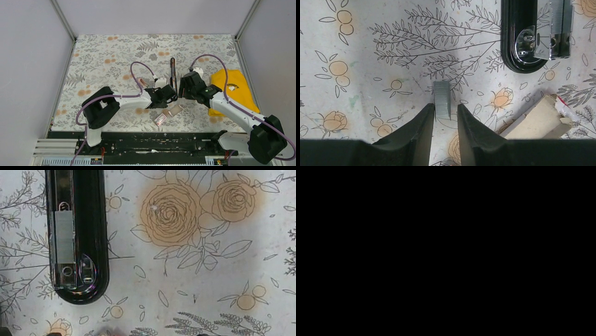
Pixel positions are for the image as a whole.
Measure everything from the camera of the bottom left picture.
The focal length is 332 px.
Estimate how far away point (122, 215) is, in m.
0.22
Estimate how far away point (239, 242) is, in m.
0.21
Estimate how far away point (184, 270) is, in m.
0.22
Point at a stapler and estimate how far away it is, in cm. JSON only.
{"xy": [73, 197], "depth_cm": 19.9}
